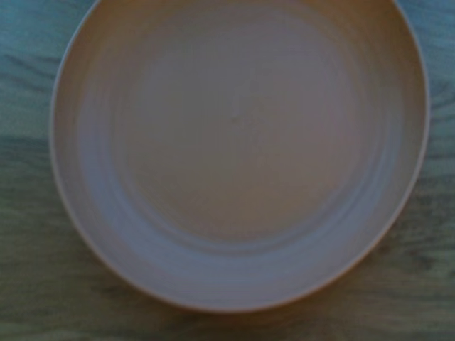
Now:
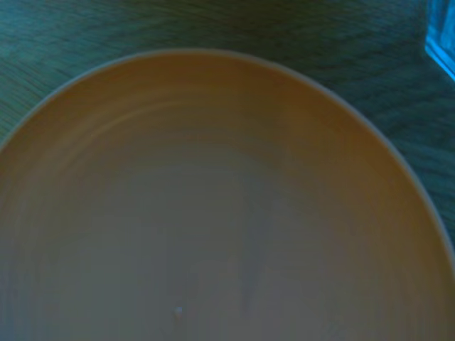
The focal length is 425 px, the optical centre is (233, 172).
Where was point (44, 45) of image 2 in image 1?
out of view
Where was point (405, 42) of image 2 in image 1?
out of view
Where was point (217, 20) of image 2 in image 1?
out of view
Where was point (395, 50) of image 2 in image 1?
out of view
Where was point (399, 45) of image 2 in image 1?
out of view
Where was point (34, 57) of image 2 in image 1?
out of view
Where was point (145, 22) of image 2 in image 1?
out of view
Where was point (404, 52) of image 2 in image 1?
out of view
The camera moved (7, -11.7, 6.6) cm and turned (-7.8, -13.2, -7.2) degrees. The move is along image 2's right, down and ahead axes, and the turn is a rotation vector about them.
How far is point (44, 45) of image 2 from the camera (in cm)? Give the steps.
Same point in image 1: out of view, so can't triangulate
Estimated depth ≈ 20.1 cm
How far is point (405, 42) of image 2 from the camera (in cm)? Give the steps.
Same point in image 1: out of view, so can't triangulate
Estimated depth ≈ 15.5 cm
